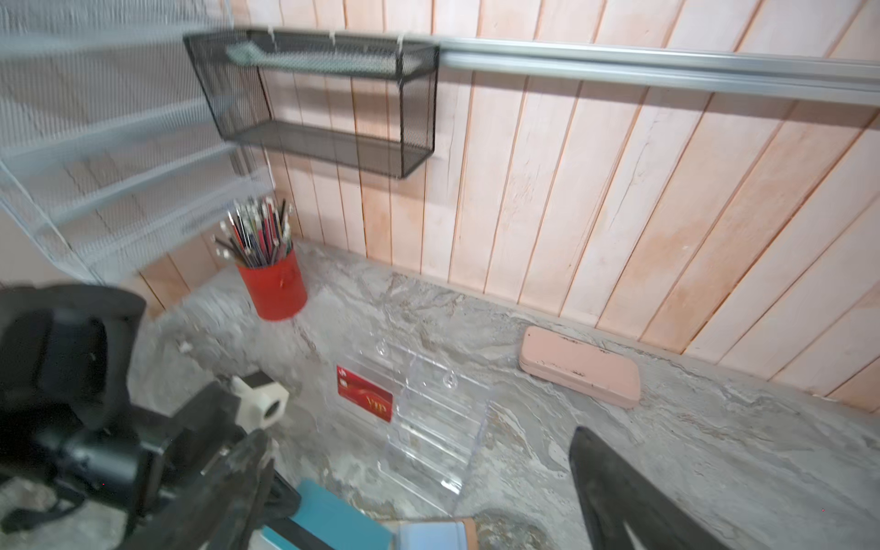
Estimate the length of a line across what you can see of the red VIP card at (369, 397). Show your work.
Physical size ≈ 8.3 cm
Opposite edges: (337, 379), (391, 409)
Size in pixels = √((391 - 337)² + (409 - 379)²) = 62 px
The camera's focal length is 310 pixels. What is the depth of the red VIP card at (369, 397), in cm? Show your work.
Distance = focal length × physical size / size in pixels = 310 × 8.3 / 62 = 41.5 cm
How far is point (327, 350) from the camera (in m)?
0.515
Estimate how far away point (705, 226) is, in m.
0.430
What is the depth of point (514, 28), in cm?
39.0
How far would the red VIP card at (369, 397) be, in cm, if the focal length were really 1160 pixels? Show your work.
Distance = focal length × physical size / size in pixels = 1160 × 8.3 / 62 = 155.3 cm
